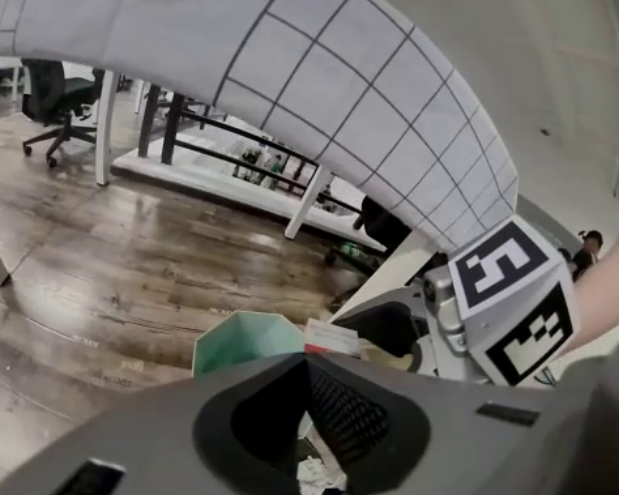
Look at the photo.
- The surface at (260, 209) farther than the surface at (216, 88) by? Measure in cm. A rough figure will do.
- Approximately 99 cm.
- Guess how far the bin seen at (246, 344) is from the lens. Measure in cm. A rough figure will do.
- That's 40 cm.
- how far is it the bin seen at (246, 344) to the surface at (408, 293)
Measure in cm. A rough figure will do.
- It's about 37 cm.
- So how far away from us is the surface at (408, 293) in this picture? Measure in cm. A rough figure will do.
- Looks like 18 cm.
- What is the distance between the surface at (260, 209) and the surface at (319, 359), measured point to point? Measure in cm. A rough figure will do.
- Around 110 cm, point to point.
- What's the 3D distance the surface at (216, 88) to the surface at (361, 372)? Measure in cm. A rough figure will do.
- Somewhere around 23 cm.
